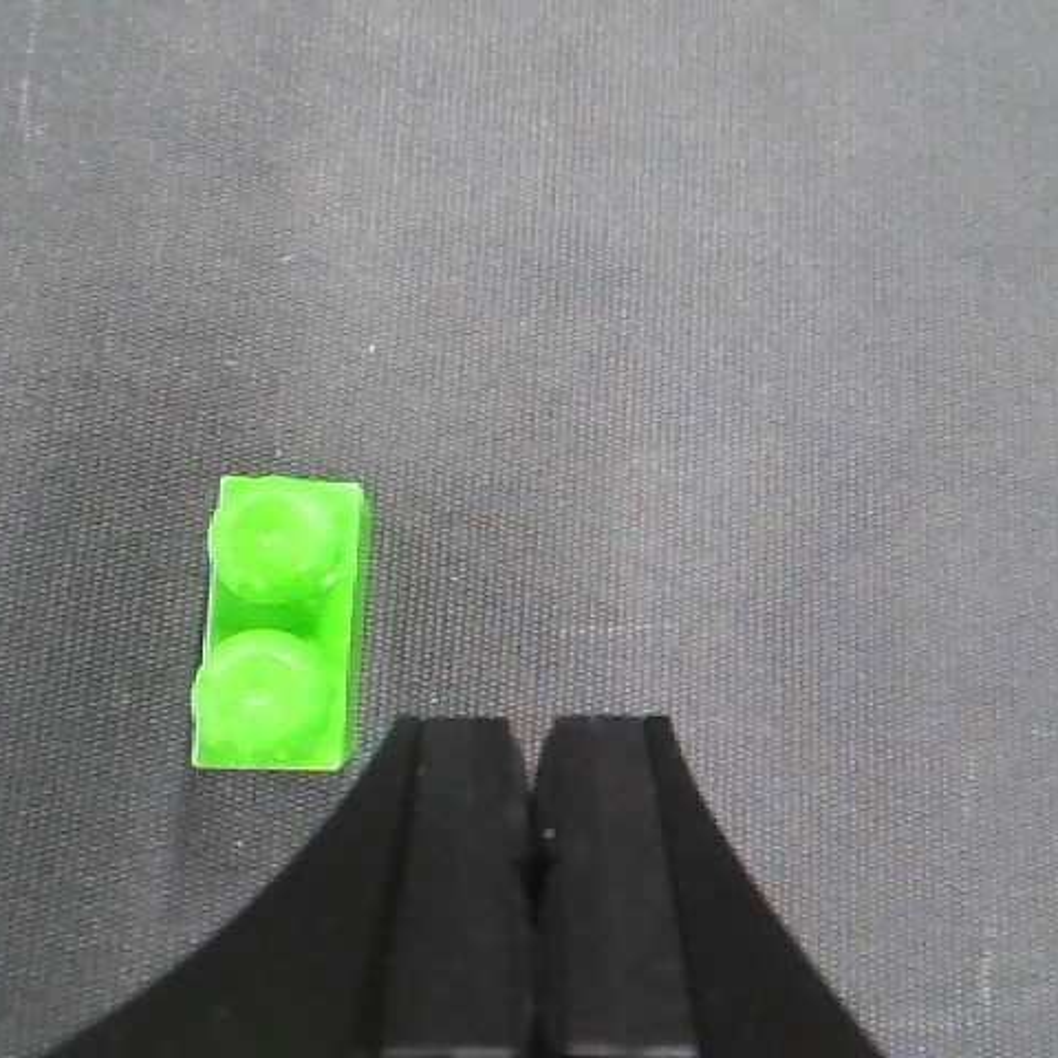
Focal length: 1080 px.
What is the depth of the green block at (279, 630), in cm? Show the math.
True size ≈ 5.9 cm
Endpoints: (269, 767), (291, 479)
Apparent size = √((291 - 269)² + (767 - 479)²) = 289 px
Depth = focal length × true size / apparent size = 1080 × 5.9 / 289 = 22.0 cm
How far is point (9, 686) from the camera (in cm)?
26.3
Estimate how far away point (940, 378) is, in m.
0.294
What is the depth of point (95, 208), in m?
0.285
